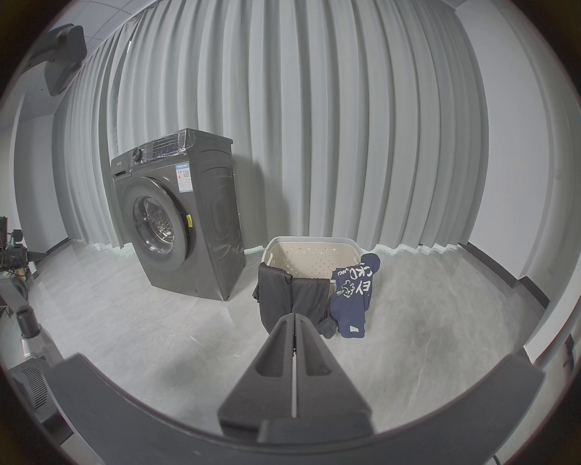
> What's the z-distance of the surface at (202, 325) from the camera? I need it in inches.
Approximately 25.3 inches.
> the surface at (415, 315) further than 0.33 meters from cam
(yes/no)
yes
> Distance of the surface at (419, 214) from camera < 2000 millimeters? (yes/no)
yes
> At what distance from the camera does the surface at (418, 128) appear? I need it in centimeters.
Estimated at 81.3 centimeters.
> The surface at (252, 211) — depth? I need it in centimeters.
Its depth is about 117.6 centimeters.
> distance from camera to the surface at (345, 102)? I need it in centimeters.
Maybe 83.5 centimeters.
